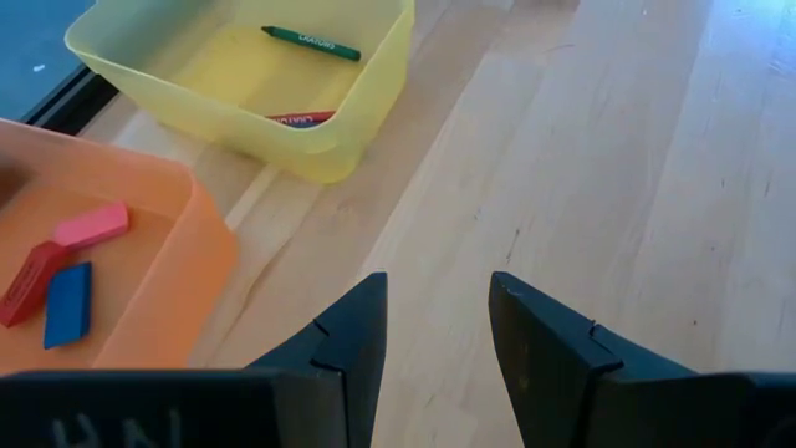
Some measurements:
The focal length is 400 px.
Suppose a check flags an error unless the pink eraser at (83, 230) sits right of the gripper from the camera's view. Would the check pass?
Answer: no
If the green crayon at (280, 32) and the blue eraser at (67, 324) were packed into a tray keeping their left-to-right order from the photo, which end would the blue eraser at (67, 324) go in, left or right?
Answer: left
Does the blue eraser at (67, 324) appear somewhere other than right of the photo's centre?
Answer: yes
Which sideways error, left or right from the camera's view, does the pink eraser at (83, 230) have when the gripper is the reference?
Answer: left
